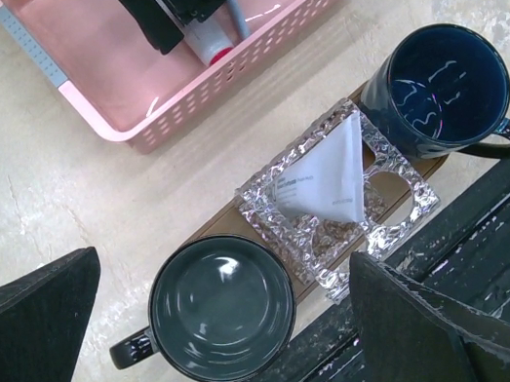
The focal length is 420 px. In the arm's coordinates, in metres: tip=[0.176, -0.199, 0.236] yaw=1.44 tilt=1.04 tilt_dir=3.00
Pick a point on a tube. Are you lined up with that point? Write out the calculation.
Tube: pixel (319, 185)
Spot straight below the gripper: (225, 266)
Error right in the image ≈ 0.049 m
Error up in the image ≈ 0.041 m
Image right, in the arm's axes = (cos(yaw), sin(yaw)) = (cos(1.44), sin(1.44)) = (0.130, 0.991)
Image up, in the arm's axes = (-sin(yaw), cos(yaw)) = (-0.991, 0.130)
Move = error right × image right + error up × image up = 0.049 × (0.130, 0.991) + 0.041 × (-0.991, 0.130) = (-0.034, 0.054) m
Target = tip + move = (0.176, -0.199) + (-0.034, 0.054) = (0.142, -0.145) m
Distance to move = √((-0.034)² + 0.054²) = 0.064 m
Lined up (within 0.02 m)? 0.064 ≥ 0.02, so no
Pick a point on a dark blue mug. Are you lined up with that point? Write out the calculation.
Dark blue mug: pixel (437, 91)
Spot straight below the gripper: (225, 266)
Error right in the image ≈ 0.179 m
Error up in the image ≈ 0.151 m
Image right, in the arm's axes = (cos(yaw), sin(yaw)) = (cos(1.44), sin(1.44)) = (0.130, 0.991)
Image up, in the arm's axes = (-sin(yaw), cos(yaw)) = (-0.991, 0.130)
Move = error right × image right + error up × image up = 0.179 × (0.130, 0.991) + 0.151 × (-0.991, 0.130) = (-0.126, 0.197) m
Target = tip + move = (0.176, -0.199) + (-0.126, 0.197) = (0.050, -0.002) m
Distance to move = √((-0.126)² + 0.197²) = 0.234 m
Lined up (within 0.02 m)? 0.234 ≥ 0.02, so no
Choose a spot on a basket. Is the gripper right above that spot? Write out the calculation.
Basket: pixel (136, 91)
Spot straight below the gripper: (225, 266)
Error right in the image ≈ -0.087 m
Error up in the image ≈ 0.162 m
Image right, in the arm's axes = (cos(yaw), sin(yaw)) = (cos(1.44), sin(1.44)) = (0.130, 0.991)
Image up, in the arm's axes = (-sin(yaw), cos(yaw)) = (-0.991, 0.130)
Move = error right × image right + error up × image up = -0.087 × (0.130, 0.991) + 0.162 × (-0.991, 0.130) = (-0.172, -0.065) m
Target = tip + move = (0.176, -0.199) + (-0.172, -0.065) = (0.004, -0.264) m
Distance to move = √((-0.172)² + (-0.065)²) = 0.184 m
Lined up (within 0.02 m)? 0.184 ≥ 0.02, so no
